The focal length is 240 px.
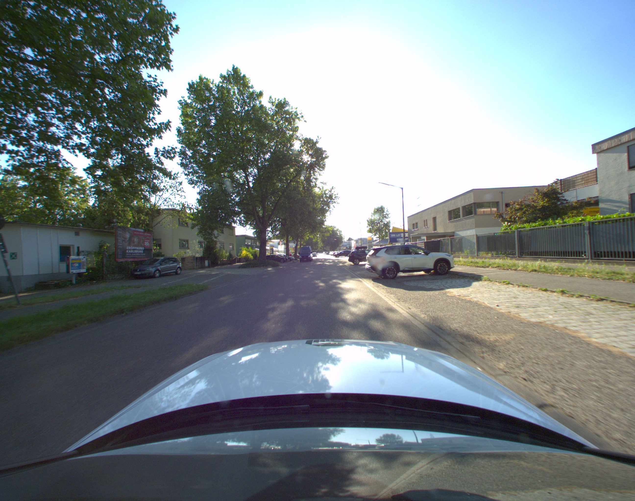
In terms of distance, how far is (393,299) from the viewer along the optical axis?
686 cm

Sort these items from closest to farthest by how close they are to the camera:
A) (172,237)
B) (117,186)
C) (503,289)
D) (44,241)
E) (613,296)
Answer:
(613,296), (503,289), (117,186), (44,241), (172,237)

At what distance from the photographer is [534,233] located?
47.8 feet

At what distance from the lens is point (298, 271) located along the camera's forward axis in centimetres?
1791

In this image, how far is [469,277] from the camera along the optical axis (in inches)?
406

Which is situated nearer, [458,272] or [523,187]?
[458,272]

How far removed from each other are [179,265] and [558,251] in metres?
27.3

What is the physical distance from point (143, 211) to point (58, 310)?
28816 millimetres

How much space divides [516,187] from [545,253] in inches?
689

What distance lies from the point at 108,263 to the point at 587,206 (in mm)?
37014

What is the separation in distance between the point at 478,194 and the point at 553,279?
23.5 m

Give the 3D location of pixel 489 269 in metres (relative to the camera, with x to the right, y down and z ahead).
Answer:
(8.42, 1.02, 11.91)

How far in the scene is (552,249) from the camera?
13.4 m

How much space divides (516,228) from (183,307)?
19972mm

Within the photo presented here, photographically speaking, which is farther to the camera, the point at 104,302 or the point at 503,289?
the point at 503,289

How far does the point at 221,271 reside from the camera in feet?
68.9

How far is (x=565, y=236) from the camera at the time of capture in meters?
12.7

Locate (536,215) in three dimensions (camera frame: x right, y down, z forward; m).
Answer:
(14.39, -2.20, 15.92)

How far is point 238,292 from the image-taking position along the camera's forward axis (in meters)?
8.76

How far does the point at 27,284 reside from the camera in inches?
535

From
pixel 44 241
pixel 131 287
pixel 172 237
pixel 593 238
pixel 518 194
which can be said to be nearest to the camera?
pixel 131 287

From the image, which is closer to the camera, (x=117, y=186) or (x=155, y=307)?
(x=155, y=307)

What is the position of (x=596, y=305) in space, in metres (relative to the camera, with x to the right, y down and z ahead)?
(5.73, 1.17, 4.95)
